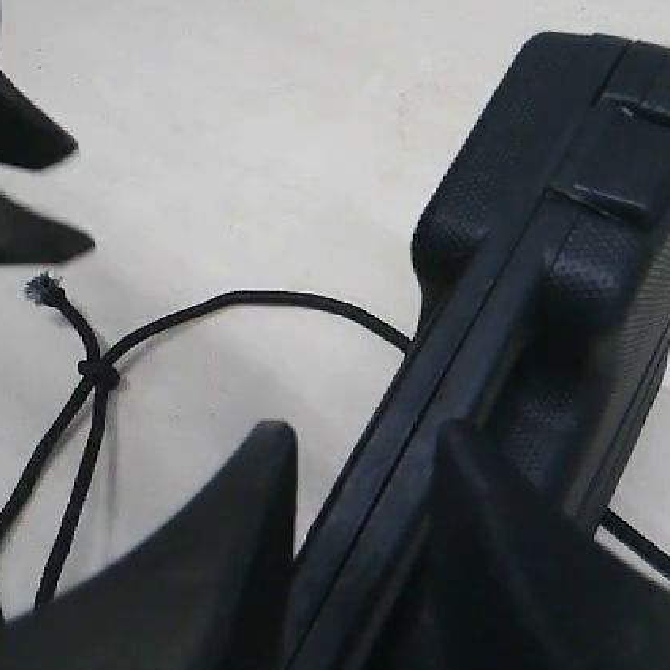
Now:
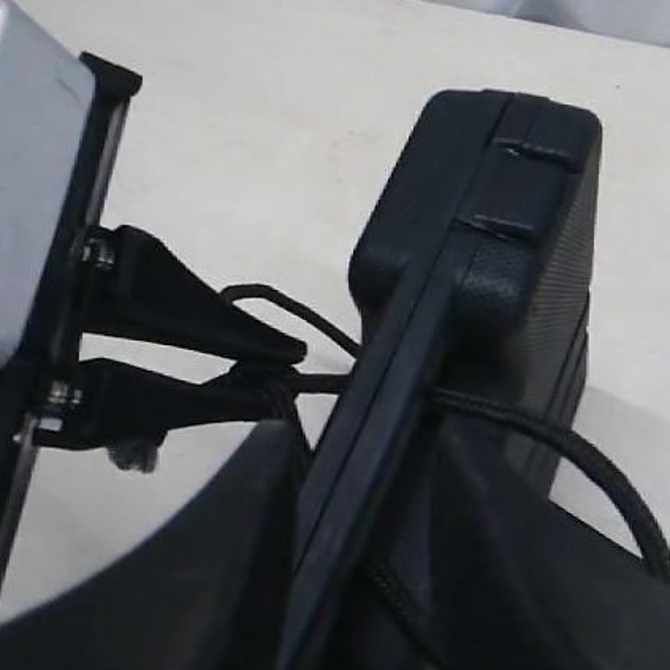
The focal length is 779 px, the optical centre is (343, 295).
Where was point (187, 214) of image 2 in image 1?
[240, 160]
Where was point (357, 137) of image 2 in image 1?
[428, 90]
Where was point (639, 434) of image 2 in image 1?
out of view
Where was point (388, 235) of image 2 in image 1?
[465, 200]
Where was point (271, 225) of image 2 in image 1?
[327, 179]
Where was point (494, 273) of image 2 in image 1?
[593, 257]
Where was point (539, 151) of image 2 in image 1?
[660, 113]
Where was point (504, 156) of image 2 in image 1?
[616, 115]
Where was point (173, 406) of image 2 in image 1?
moved
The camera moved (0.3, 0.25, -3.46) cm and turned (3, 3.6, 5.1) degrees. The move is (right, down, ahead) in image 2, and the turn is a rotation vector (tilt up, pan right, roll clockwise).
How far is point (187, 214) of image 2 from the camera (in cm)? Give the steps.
Same point in image 1: (240, 160)
Lens distortion: small
With the camera's turn undone = (240, 160) rotated by (-3, -3.6, -5.1) degrees = (181, 212)
Disparity in x = 181 − 187 = -6 px, too small to triangulate
Depth by eye ≈ 54.5 cm
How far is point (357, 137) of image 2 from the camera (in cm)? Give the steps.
Same point in image 1: (428, 90)
Lens distortion: small
With the camera's turn undone = (428, 90) rotated by (-3, -3.6, -5.1) degrees = (362, 129)
Disparity in y = 129 − 137 = -8 px, too small to triangulate
Depth by eye ≈ 54.8 cm
